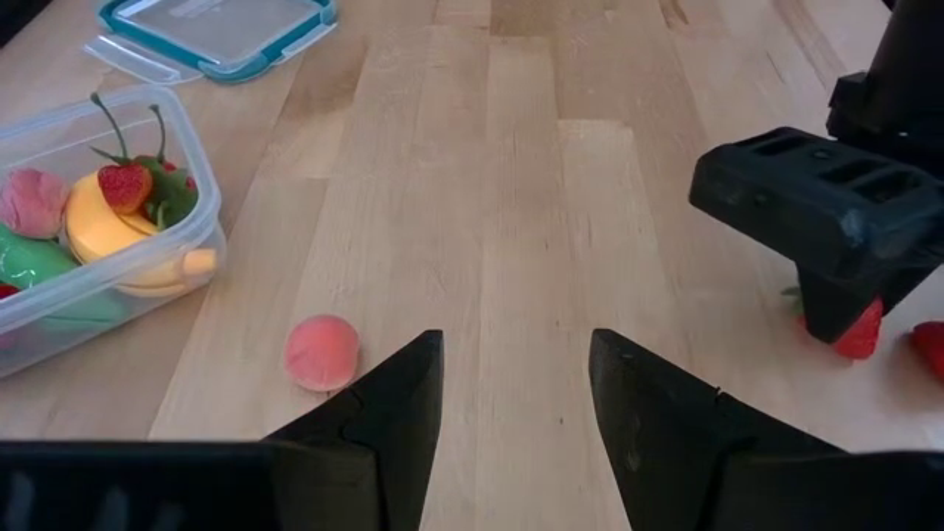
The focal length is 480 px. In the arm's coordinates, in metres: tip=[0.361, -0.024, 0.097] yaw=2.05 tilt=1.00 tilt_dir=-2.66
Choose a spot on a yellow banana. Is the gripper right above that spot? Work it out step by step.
Yellow banana: at (103, 233)
Spot straight below the gripper: (505, 475)
Offset right in the image ≈ -0.187 m
Offset up in the image ≈ 0.098 m
Image right, in the arm's axes = (cos(yaw), sin(yaw)) = (cos(2.05), sin(2.05)) = (-0.461, 0.887)
Image up, in the arm's axes = (-sin(yaw), cos(yaw)) = (-0.887, -0.461)
Move = offset right × image right + offset up × image up = -0.187 × (-0.461, 0.887) + 0.098 × (-0.887, -0.461) = (-0.001, -0.211) m
Target = tip + move = (0.361, -0.024) + (-0.001, -0.211) = (0.360, -0.235) m
Distance to move = √((-0.001)² + (-0.211)²) = 0.211 m
Lined up (within 0.02 m)? 0.211 ≥ 0.02, so no
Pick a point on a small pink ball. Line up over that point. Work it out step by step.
Small pink ball: at (322, 345)
Spot straight below the gripper: (505, 475)
Offset right in the image ≈ -0.076 m
Offset up in the image ≈ 0.046 m
Image right, in the arm's axes = (cos(yaw), sin(yaw)) = (cos(2.05), sin(2.05)) = (-0.461, 0.887)
Image up, in the arm's axes = (-sin(yaw), cos(yaw)) = (-0.887, -0.461)
Move = offset right × image right + offset up × image up = -0.076 × (-0.461, 0.887) + 0.046 × (-0.887, -0.461) = (-0.006, -0.089) m
Target = tip + move = (0.361, -0.024) + (-0.006, -0.089) = (0.355, -0.113) m
Distance to move = √((-0.006)² + (-0.089)²) = 0.089 m
Lined up to begin with (within 0.02 m)? 0.089 ≥ 0.02, so no
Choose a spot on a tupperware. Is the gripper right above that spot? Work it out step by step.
Tupperware: at (83, 303)
Spot straight below the gripper: (505, 475)
Offset right in the image ≈ -0.182 m
Offset up in the image ≈ 0.063 m
Image right, in the arm's axes = (cos(yaw), sin(yaw)) = (cos(2.05), sin(2.05)) = (-0.461, 0.887)
Image up, in the arm's axes = (-sin(yaw), cos(yaw)) = (-0.887, -0.461)
Move = offset right × image right + offset up × image up = -0.182 × (-0.461, 0.887) + 0.063 × (-0.887, -0.461) = (0.028, -0.190) m
Target = tip + move = (0.361, -0.024) + (0.028, -0.190) = (0.389, -0.214) m
Distance to move = √(0.028² + (-0.190)²) = 0.192 m
Lined up (within 0.02 m)? 0.192 ≥ 0.02, so no
